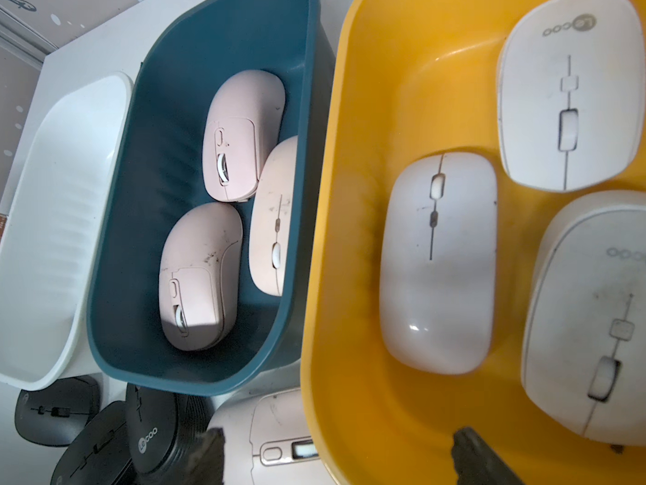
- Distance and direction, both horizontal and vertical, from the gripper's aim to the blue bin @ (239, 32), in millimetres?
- 76mm left and 131mm up
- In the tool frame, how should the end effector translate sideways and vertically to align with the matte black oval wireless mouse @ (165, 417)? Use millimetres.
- 119mm left and 90mm down
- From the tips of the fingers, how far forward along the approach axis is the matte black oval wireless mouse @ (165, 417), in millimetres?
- around 81mm
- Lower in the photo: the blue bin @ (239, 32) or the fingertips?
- the fingertips
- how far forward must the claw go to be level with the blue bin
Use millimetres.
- around 212mm
